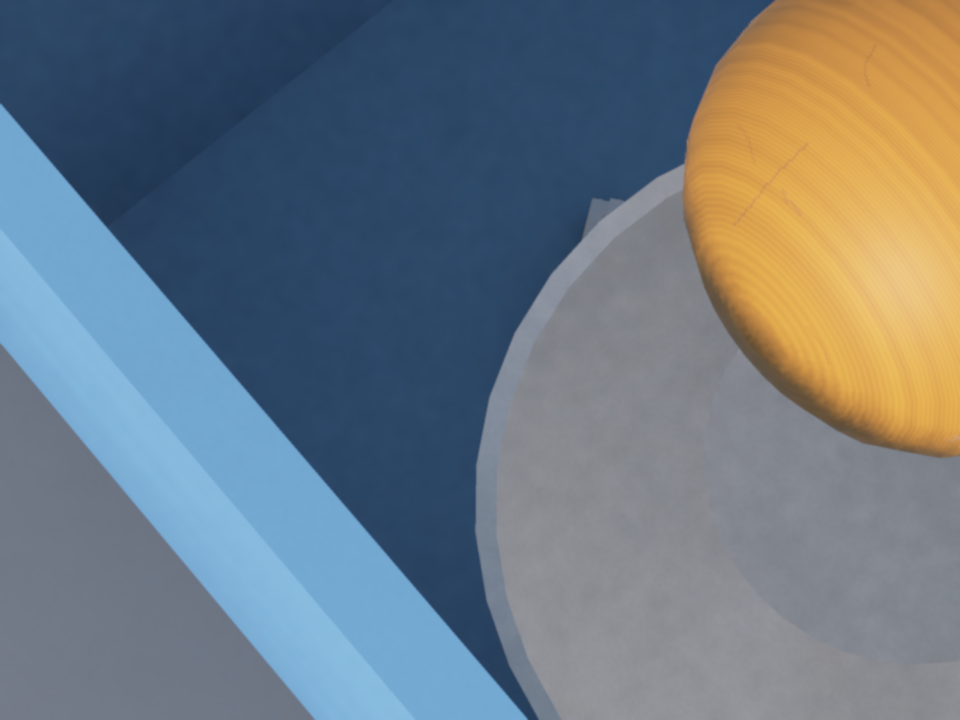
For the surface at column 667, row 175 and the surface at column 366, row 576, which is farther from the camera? surface at column 667, row 175
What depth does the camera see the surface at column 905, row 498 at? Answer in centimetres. 42.5
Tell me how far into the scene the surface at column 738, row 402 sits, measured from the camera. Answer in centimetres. 42.7
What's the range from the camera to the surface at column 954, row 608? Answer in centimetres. 42.7
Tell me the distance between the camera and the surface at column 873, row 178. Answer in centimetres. 31.7
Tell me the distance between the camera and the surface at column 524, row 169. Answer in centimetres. 53.9
